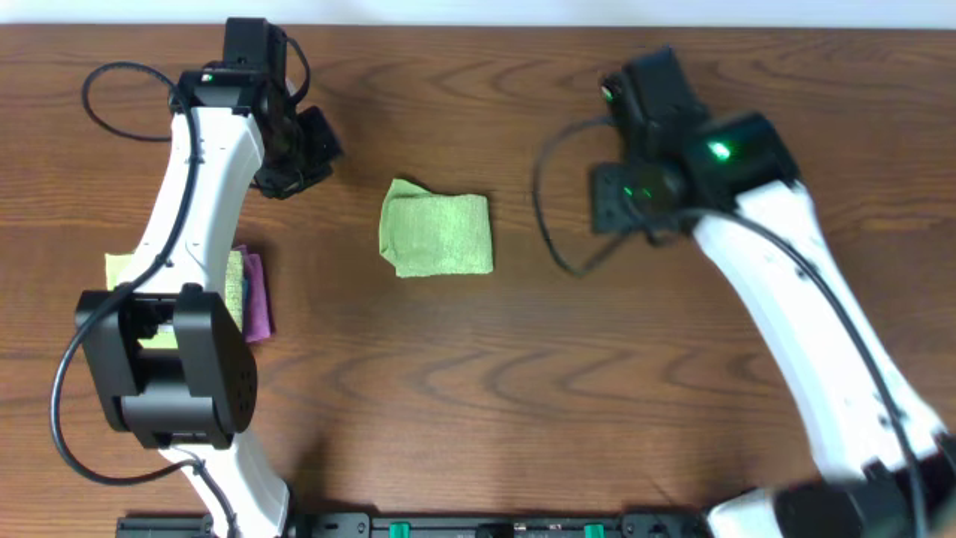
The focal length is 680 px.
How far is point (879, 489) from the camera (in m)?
0.388
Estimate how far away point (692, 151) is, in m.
0.458
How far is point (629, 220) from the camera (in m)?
0.638
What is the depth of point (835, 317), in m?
0.422
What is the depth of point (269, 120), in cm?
59.3
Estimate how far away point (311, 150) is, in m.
0.741
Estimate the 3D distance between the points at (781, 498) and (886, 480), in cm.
9.2
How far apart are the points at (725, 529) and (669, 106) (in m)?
0.403
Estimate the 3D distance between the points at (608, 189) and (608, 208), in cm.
1.8
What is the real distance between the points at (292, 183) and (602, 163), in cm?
34.2
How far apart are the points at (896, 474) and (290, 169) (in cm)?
60.3
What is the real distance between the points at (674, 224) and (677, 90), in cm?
15.7
